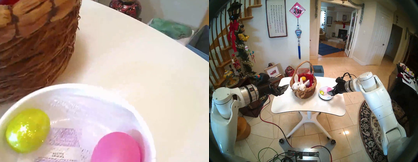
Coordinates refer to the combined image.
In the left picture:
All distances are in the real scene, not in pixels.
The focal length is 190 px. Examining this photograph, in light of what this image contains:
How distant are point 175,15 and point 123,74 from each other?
1.287m

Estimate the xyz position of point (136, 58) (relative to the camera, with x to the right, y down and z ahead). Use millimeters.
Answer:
(51, -36, 313)

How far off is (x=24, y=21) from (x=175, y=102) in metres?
0.206

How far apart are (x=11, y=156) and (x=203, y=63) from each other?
31.7cm

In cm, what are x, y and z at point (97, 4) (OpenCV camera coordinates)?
(-1.4, -17.0, 43.4)

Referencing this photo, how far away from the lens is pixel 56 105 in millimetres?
190

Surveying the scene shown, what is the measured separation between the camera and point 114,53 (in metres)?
0.317

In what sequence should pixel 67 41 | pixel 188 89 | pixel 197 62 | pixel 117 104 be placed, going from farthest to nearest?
pixel 197 62 > pixel 188 89 > pixel 67 41 > pixel 117 104

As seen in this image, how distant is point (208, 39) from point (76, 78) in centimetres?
141.4

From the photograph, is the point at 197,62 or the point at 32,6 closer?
the point at 32,6

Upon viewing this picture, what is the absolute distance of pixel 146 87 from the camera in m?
0.272

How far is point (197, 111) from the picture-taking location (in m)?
0.249

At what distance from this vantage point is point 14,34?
0.157m

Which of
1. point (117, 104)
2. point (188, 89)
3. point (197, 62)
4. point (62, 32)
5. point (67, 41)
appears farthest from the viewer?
point (197, 62)

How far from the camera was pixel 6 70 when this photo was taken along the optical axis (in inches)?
7.20

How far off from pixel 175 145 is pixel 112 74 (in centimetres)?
13.0

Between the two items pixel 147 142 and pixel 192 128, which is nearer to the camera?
pixel 147 142

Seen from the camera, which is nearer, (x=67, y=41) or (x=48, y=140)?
(x=48, y=140)

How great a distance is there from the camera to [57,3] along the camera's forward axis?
175 mm

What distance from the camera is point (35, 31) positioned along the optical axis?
7.01 inches

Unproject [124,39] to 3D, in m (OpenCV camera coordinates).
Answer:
(0.035, -0.074, 0.347)

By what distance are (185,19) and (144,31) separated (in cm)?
117.7

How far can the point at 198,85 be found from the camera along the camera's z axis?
0.930 ft
